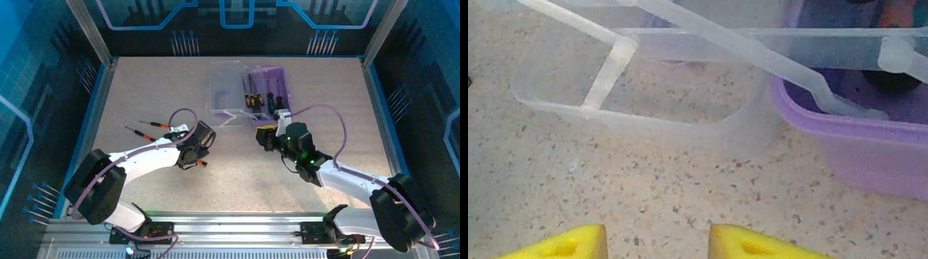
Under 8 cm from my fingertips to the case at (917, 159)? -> No
